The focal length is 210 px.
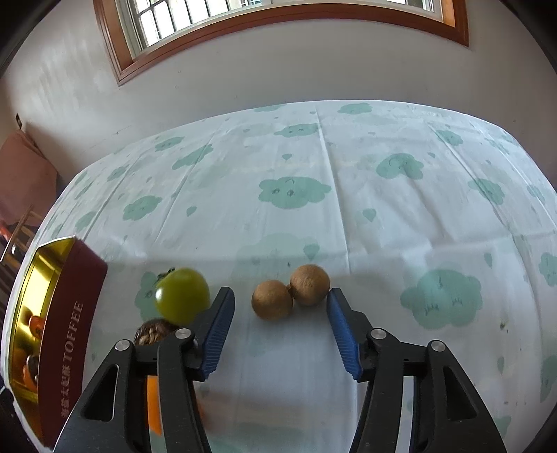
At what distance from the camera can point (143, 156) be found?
1.068ft

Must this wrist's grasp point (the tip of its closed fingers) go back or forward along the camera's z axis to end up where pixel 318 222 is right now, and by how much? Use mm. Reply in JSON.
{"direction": "forward", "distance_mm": 31}

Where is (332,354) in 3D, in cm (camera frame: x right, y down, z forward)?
(2.9, 6.4, 10.2)

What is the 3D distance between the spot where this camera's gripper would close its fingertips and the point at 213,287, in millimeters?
48

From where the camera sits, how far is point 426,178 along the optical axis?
172 mm

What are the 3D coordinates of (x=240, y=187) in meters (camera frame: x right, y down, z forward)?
(-0.038, -0.047, 0.203)

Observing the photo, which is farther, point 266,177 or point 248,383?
point 266,177

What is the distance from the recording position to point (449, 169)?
17.5cm

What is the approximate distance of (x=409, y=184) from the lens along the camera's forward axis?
0.559ft

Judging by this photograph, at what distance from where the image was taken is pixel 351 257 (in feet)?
0.450

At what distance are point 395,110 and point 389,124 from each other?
0.072 metres

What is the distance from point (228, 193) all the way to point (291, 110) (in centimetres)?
21.9

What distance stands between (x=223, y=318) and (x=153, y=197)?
209 mm

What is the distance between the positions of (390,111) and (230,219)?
1.024ft

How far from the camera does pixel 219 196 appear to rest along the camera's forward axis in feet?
0.657

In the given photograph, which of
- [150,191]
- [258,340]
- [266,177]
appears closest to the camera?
[258,340]

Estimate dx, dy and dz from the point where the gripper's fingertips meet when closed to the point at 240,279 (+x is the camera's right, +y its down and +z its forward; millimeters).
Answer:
(-27, -8, 12)

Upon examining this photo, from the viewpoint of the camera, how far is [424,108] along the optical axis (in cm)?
28.3

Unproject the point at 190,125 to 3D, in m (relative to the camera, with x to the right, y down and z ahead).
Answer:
(-0.179, -0.223, 0.365)

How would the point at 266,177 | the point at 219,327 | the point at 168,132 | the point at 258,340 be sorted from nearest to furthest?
the point at 219,327, the point at 258,340, the point at 266,177, the point at 168,132

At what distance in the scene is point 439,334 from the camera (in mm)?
92

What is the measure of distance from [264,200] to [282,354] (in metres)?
0.126

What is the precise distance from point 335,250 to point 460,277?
9.7 centimetres

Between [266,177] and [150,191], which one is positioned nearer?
[266,177]

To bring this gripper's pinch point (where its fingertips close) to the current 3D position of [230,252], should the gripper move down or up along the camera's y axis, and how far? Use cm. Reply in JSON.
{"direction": "up", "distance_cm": 2.5}

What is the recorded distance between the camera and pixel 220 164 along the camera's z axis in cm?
23.9
